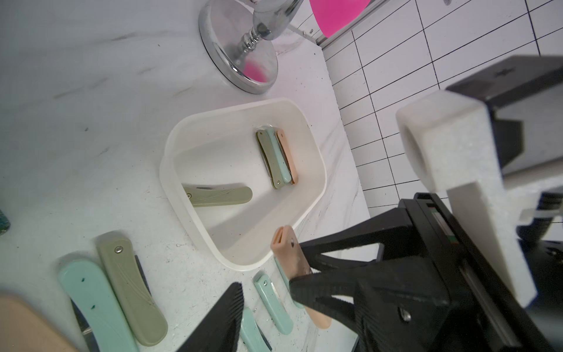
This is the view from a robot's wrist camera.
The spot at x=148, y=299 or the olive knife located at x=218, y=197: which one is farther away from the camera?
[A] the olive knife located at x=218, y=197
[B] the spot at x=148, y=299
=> A
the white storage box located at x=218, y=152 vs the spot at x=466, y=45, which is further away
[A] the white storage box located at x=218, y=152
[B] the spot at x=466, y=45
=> B
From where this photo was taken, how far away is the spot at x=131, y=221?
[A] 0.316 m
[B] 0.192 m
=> B
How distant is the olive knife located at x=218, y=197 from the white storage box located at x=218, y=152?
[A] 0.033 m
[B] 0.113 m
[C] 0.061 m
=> C
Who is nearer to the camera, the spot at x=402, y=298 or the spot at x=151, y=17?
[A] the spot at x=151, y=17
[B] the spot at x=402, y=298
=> B
